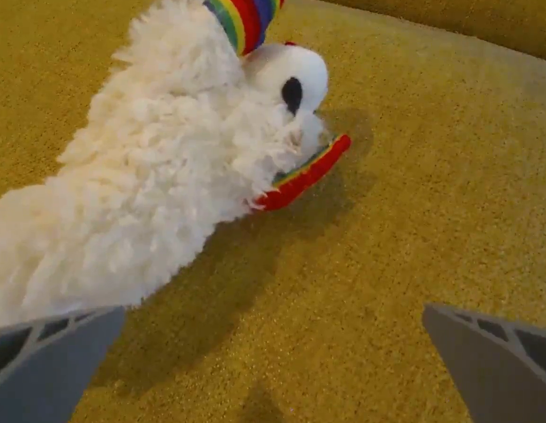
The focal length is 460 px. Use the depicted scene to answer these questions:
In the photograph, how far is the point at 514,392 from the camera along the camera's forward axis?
7.7cm

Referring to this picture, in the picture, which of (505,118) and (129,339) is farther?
(505,118)

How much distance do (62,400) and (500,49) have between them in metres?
0.278

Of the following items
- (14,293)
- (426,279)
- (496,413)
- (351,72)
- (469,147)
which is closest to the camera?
(496,413)

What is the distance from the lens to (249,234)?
0.195m

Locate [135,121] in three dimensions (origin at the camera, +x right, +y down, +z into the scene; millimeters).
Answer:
(-45, -29, 149)

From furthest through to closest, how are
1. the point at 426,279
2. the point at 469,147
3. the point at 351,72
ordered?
the point at 351,72, the point at 469,147, the point at 426,279

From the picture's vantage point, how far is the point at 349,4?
344 mm

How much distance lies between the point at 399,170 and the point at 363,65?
75 mm

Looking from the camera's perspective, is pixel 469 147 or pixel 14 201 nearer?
pixel 14 201

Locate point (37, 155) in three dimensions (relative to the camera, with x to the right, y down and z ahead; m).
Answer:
(-0.125, -0.029, 0.235)

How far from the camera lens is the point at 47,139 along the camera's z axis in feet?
0.787

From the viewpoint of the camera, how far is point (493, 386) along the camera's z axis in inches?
3.30

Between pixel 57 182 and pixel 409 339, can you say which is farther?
pixel 409 339

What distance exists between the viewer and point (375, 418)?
0.155 meters

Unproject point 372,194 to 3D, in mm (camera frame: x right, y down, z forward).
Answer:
(43, -7, 199)

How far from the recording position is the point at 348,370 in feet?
0.538

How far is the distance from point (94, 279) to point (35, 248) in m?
0.019

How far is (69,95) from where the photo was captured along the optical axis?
10.03 inches

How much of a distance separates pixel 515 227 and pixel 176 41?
15.3 centimetres

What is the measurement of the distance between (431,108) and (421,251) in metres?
0.081

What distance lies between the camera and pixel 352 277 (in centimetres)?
18.1

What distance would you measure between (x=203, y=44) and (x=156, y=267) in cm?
7.8
